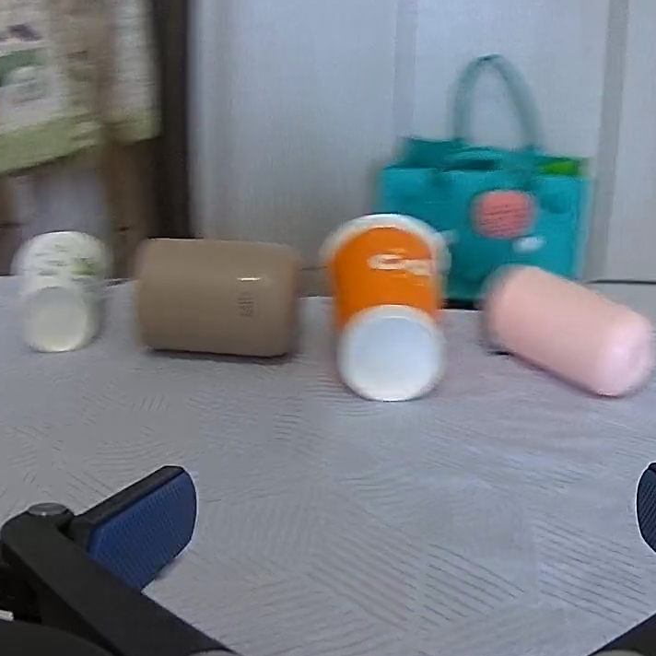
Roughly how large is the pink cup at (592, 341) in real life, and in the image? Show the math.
Physical span ≈ 12.3 cm
Endpoints: (487, 290), (651, 370)
Apparent span = √((651 − 487)² + (370 − 290)²) = 182 px
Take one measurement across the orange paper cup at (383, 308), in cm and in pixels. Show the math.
Physical span ≈ 6.5 cm
Endpoints: (335, 316), (441, 299)
Apparent span = √((441 − 335)² + (316 − 299)²) = 107 px
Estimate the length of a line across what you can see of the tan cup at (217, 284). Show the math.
Physical span ≈ 7.3 cm
Endpoints: (213, 353), (220, 240)
Apparent span = √((220 − 213)² + (353 − 240)²) = 113 px
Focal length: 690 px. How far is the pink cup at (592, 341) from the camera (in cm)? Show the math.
Distance = focal length × physical span / apparent span = 690 × 12.3 / 182 = 46.6 cm
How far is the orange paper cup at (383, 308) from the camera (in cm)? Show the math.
Distance = focal length × physical span / apparent span = 690 × 6.5 / 107 = 41.9 cm
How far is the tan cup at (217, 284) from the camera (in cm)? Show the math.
Distance = focal length × physical span / apparent span = 690 × 7.3 / 113 = 44.6 cm
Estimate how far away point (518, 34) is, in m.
1.038
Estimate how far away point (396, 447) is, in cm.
35.9
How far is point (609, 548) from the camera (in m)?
0.288
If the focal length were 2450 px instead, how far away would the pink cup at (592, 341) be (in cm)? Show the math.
Distance = focal length × physical span / apparent span = 2450 × 12.3 / 182 = 165.6 cm
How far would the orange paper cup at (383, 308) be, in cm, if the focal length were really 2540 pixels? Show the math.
Distance = focal length × physical span / apparent span = 2540 × 6.5 / 107 = 154.3 cm
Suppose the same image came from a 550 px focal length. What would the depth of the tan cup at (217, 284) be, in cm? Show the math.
Distance = focal length × physical span / apparent span = 550 × 7.3 / 113 = 35.5 cm
